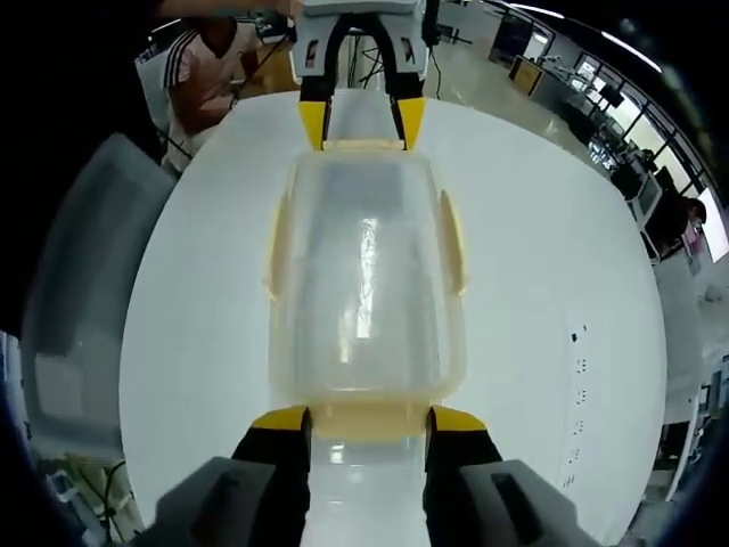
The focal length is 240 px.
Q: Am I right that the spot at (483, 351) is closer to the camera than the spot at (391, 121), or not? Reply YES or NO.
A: YES.
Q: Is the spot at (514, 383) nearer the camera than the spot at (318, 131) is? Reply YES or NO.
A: NO.
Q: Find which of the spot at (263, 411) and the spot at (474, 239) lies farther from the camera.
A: The spot at (474, 239) is deeper.
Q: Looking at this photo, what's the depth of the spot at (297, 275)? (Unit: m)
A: Approximately 0.205 meters.
